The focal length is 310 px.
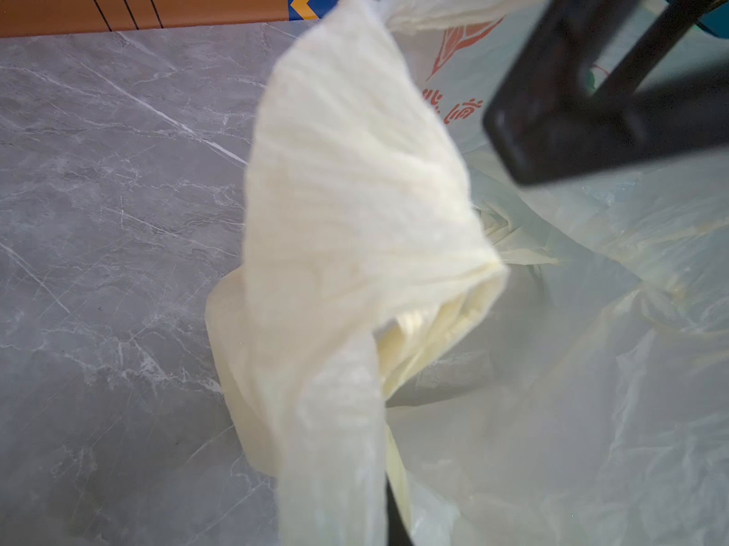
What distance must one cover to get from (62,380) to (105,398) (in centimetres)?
4.0

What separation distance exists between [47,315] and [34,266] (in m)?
0.05

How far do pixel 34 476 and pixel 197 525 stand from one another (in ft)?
0.41

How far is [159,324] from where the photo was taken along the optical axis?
0.28 metres

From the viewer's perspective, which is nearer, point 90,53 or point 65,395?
point 65,395

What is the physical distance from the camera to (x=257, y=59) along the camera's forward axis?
444mm

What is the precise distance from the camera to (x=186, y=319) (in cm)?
28.3

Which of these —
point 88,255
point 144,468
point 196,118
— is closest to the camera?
point 144,468

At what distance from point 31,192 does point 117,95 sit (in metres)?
0.15

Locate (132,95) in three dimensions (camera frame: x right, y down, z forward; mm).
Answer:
(-301, -215, 387)

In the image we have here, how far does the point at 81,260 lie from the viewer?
0.29m

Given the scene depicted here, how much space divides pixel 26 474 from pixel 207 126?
353 millimetres

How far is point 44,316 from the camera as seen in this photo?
26.8cm

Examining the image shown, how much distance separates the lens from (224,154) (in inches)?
14.36

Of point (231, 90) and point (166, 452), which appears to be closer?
point (166, 452)

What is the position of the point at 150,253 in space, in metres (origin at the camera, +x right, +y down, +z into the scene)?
(-0.216, -0.018, 0.303)

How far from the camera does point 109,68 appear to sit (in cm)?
40.1

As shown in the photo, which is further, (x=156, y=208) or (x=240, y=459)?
(x=156, y=208)

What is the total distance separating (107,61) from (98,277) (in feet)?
1.04

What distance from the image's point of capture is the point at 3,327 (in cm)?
26.1

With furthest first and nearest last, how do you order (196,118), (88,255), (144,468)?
(196,118), (88,255), (144,468)

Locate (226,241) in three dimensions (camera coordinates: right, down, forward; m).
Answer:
(-0.146, -0.031, 0.319)

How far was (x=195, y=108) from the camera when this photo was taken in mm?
391
